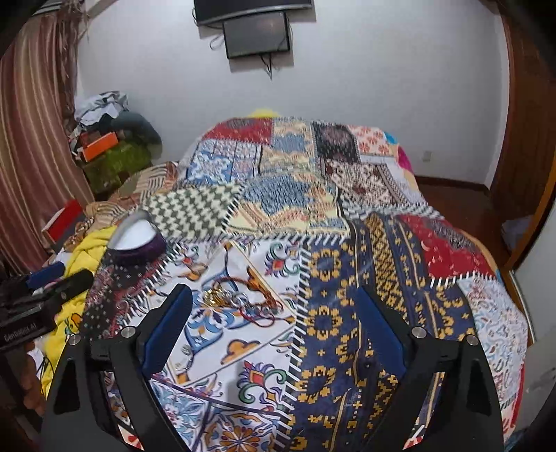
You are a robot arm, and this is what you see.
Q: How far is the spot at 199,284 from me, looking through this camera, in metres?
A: 0.255 m or so.
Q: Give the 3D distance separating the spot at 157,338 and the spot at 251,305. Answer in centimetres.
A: Around 16.8 cm.
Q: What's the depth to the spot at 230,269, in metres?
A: Its depth is about 0.258 m.
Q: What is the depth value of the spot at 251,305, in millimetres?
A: It's roughly 229 mm from the lens.
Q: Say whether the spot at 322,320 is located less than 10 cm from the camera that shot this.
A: No
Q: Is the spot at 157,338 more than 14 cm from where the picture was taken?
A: No
